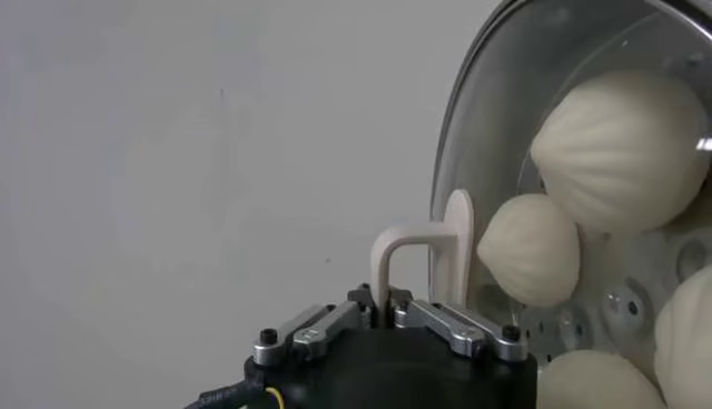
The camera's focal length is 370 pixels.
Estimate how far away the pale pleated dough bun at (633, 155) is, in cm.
15.8
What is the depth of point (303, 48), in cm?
46.8
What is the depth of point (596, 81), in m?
0.172
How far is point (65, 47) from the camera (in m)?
0.466
